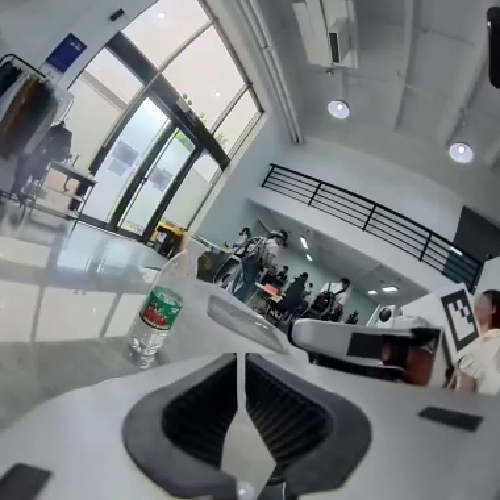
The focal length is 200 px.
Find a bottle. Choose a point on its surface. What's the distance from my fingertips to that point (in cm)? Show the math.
Where the fingertips would meet: pixel (252, 344), depth ≈ 11.0 cm
Bottle: pixel (170, 294), depth ≈ 31.0 cm
Ahead = object depth − fingertip depth = 31.0 − 11.0 = 20.0 cm
Right of the fingertips ≈ -11.9 cm
Down from the fingertips ≈ 1.4 cm
Total distance = √(ahead² + right² + down²) = √(20.0² + (-11.9)² + 1.4²) = 23.3 cm
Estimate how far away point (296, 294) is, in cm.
378.8
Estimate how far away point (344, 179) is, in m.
4.640
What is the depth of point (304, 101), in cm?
467.3
